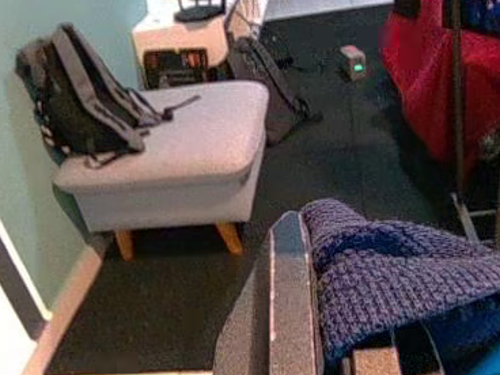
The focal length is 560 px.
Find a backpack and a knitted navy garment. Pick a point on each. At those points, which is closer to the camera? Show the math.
Backpack: at (86, 114), depth ≈ 125.8 cm
Knitted navy garment: at (387, 275), depth ≈ 7.5 cm
Depths: 7.5 < 125.8
Answer: knitted navy garment
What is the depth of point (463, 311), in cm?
8.0
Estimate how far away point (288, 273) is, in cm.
7.6
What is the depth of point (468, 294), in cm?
7.1
